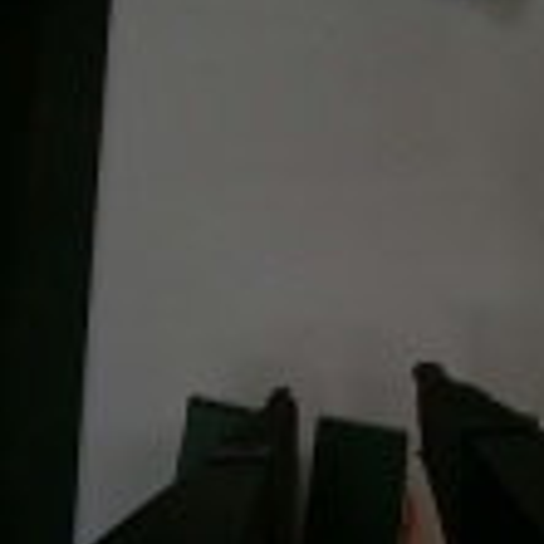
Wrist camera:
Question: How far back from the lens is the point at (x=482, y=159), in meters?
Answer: 0.20 meters.

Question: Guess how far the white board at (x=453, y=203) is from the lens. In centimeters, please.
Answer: 20 centimeters.

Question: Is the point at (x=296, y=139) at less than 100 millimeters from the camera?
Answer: No.

